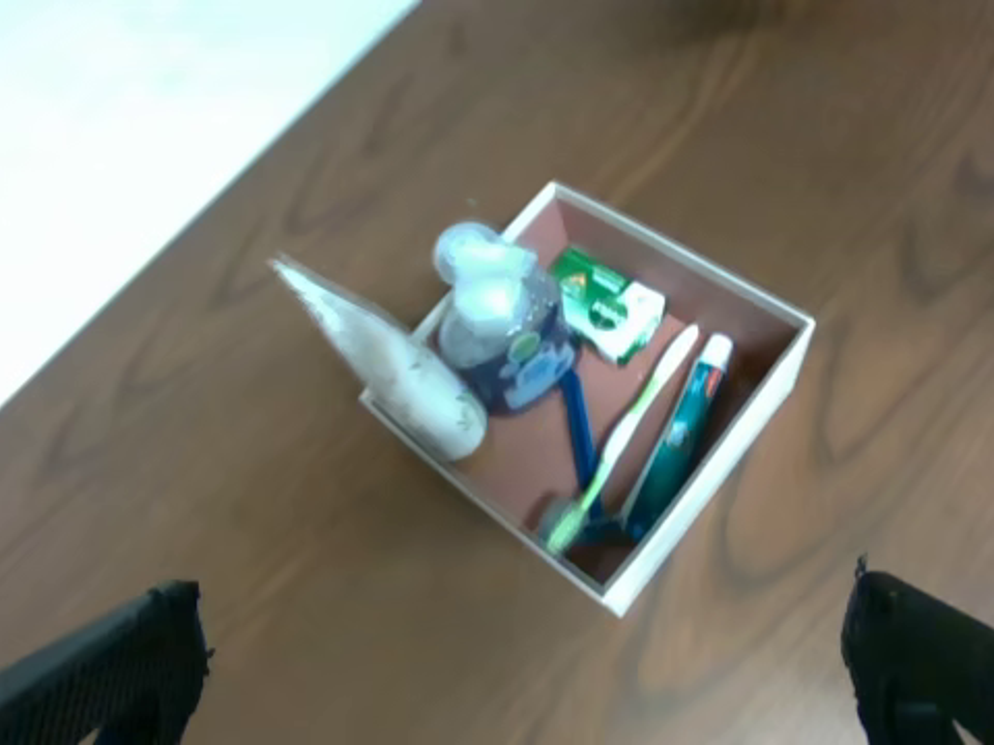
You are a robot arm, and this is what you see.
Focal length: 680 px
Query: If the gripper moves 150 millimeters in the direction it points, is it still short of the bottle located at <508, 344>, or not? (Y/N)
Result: Y
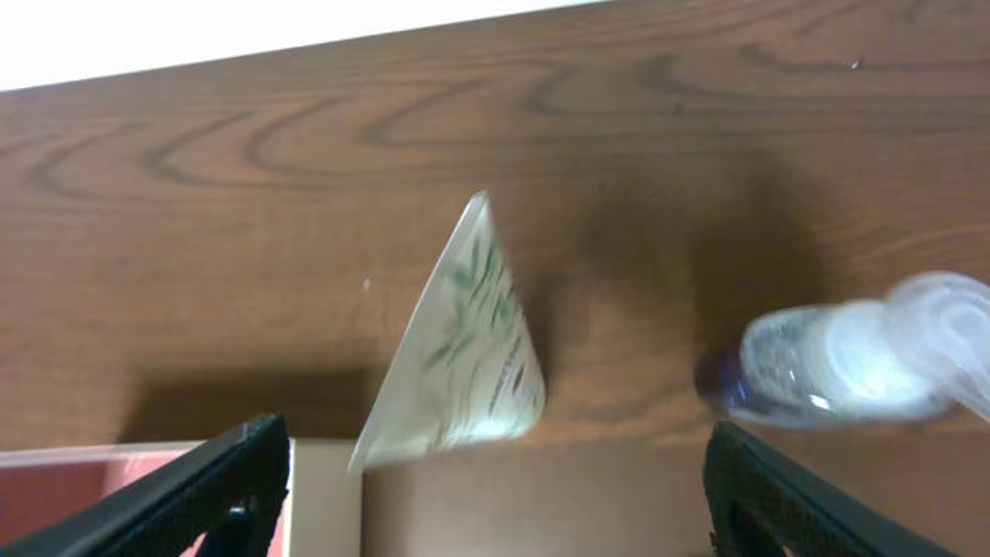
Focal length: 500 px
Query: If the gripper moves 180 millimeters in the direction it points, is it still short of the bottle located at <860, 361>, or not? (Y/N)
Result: N
